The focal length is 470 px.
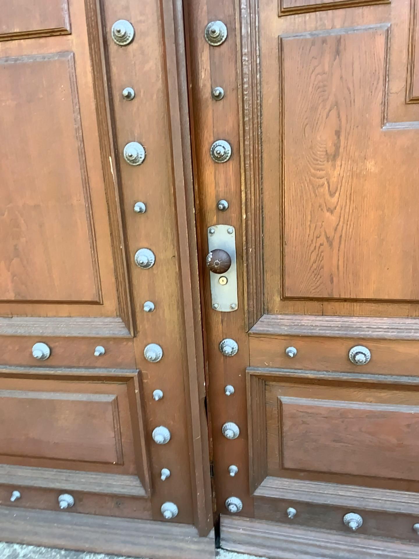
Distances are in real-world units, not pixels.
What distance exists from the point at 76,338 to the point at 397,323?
3.23 ft

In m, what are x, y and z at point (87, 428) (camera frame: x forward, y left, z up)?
(1.60, 0.42, -0.53)

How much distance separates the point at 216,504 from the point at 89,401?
0.58m

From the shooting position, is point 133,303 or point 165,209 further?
point 133,303

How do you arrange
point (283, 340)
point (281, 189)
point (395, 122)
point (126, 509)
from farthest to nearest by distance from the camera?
point (126, 509) > point (283, 340) > point (281, 189) > point (395, 122)

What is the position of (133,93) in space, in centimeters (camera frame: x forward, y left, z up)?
(127, 21, 49)

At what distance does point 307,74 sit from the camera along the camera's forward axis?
123cm

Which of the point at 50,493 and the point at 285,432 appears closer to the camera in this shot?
the point at 285,432

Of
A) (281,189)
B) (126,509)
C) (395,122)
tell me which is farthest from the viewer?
(126,509)

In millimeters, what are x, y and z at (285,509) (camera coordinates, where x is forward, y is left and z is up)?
(1592, -265, -806)

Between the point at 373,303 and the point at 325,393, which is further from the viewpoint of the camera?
the point at 325,393

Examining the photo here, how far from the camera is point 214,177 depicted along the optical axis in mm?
1355

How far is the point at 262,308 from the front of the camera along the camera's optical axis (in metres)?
1.43

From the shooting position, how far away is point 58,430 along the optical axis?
63.9 inches

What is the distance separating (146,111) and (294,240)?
21.8 inches

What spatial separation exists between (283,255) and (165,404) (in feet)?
2.01

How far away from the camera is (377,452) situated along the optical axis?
4.79 feet

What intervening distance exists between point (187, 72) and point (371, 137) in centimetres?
51

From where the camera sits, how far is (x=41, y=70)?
1.30 metres

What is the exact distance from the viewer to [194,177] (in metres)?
1.33

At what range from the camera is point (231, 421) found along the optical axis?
1.55 metres

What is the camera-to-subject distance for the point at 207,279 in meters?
1.44

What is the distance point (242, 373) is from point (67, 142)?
884 millimetres
